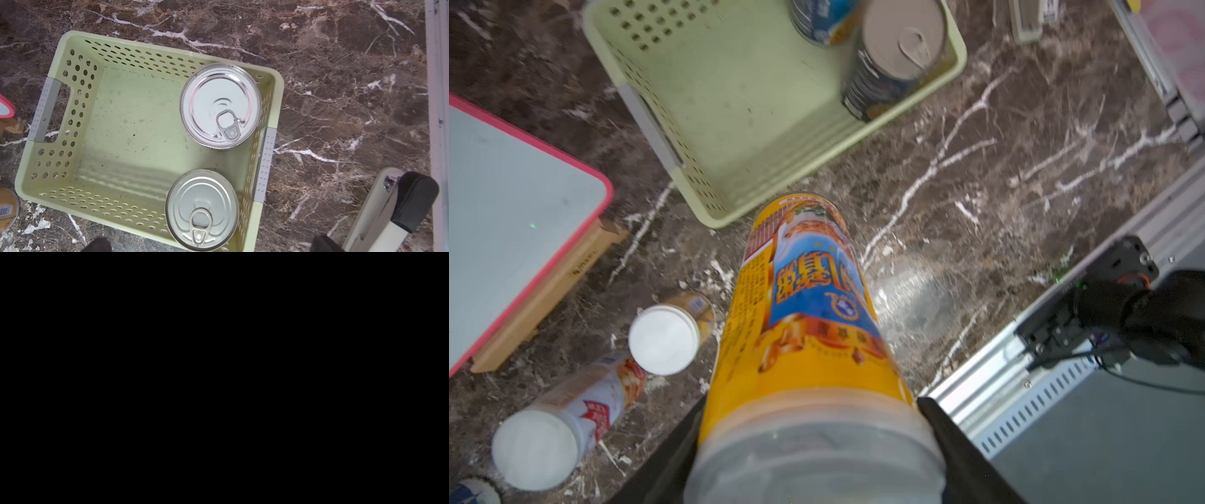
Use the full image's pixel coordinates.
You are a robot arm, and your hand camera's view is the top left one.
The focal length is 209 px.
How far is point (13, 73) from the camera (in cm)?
37.7
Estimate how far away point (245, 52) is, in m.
0.342
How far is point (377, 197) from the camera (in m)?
0.289
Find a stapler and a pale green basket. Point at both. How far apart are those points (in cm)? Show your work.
Stapler: pixel (387, 224), depth ≈ 24.8 cm
Pale green basket: pixel (131, 125), depth ≈ 34.1 cm
Difference across the image ≈ 35.6 cm
Depth difference = 34.1 - 24.8 = 9.3 cm
Straight-line distance = √(difference across the image² + depth difference²) = √(35.6² + 9.3²) = 36.8 cm
